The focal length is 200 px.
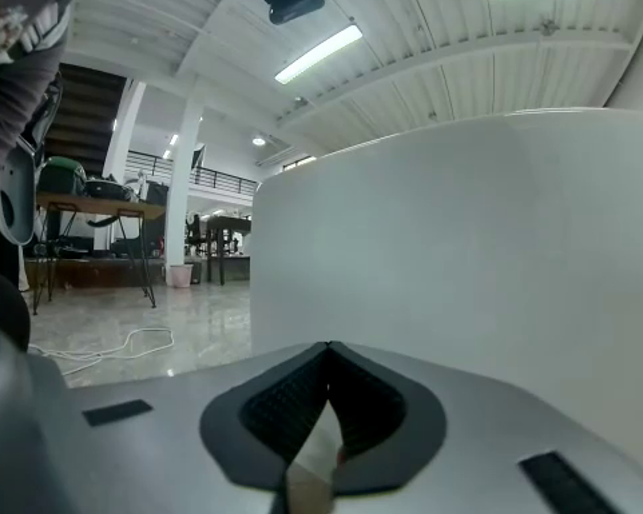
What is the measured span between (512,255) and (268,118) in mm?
4034

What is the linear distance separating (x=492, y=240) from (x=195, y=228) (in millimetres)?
6122

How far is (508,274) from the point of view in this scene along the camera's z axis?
0.150 m

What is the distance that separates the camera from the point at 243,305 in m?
1.618

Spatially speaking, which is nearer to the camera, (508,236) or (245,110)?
(508,236)

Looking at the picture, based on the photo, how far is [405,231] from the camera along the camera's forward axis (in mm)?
209

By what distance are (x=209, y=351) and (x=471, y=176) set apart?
40.12 inches

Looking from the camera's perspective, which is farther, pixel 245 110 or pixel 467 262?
pixel 245 110

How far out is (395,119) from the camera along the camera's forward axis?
3107 millimetres

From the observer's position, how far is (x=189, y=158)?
2.311m

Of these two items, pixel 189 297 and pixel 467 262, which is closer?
pixel 467 262

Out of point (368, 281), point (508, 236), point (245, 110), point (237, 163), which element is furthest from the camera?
point (237, 163)

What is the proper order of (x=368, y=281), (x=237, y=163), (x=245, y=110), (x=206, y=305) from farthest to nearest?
(x=237, y=163), (x=245, y=110), (x=206, y=305), (x=368, y=281)

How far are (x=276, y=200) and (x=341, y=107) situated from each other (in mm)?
3554

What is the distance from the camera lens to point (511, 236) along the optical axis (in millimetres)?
146

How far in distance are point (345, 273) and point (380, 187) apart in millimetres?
114

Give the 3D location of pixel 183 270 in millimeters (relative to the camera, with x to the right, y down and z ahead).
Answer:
(-1615, 172, 2125)

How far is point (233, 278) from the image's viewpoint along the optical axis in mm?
2958

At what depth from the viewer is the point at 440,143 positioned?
176 mm

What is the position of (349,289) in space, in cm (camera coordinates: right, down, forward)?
(3.6, 4.1, 25.7)

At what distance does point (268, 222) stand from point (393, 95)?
3.482 metres

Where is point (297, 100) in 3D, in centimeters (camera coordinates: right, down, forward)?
(-35.5, -220.9, 239.9)

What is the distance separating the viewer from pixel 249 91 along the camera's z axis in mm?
2488
